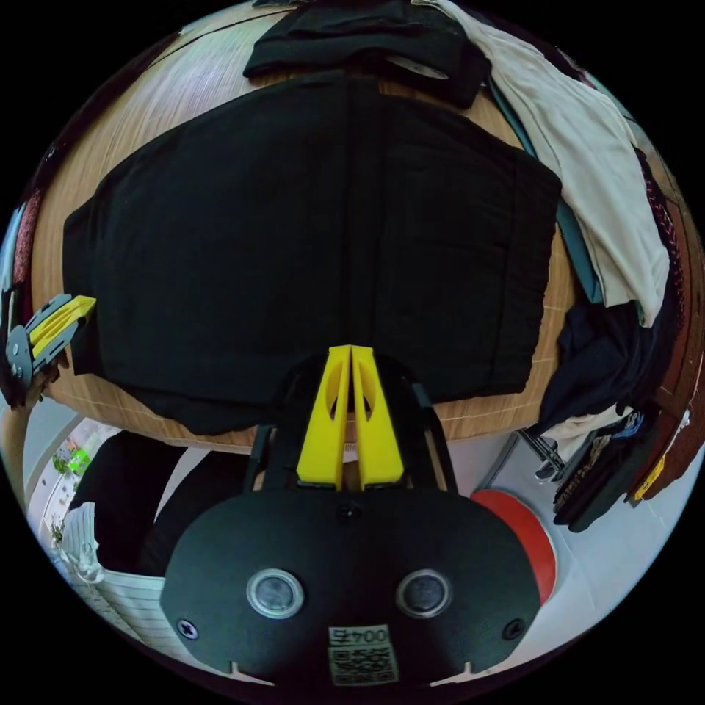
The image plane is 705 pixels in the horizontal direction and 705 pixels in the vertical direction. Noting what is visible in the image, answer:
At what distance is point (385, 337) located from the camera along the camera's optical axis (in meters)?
0.189

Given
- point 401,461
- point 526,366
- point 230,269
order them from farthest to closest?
point 526,366, point 230,269, point 401,461

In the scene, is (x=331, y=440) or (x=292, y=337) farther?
(x=292, y=337)

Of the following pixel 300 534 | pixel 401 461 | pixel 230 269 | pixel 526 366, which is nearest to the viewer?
pixel 300 534

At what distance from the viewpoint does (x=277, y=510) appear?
0.044 m

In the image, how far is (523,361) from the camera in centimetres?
20.0

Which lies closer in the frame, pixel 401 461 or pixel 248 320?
pixel 401 461

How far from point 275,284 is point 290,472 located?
15.4 cm

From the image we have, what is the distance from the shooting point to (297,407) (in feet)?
0.265

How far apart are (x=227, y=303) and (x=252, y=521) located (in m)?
0.182

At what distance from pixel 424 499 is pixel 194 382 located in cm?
24.7

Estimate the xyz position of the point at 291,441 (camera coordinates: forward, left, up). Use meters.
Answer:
(0.068, 0.022, -0.031)

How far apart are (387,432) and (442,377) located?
157mm

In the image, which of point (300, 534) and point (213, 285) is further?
point (213, 285)

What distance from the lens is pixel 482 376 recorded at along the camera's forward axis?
0.206 metres

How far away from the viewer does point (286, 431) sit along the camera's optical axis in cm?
7.1

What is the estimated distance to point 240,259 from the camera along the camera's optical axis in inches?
6.07

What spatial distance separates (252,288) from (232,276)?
0.024 metres

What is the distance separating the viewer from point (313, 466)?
0.061 metres

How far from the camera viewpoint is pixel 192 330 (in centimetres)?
17.2

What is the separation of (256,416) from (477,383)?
256 mm

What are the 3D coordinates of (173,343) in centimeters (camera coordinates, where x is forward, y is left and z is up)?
(17.3, 19.8, 1.4)

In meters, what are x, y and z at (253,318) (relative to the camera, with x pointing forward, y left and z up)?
(0.174, 0.092, 0.035)
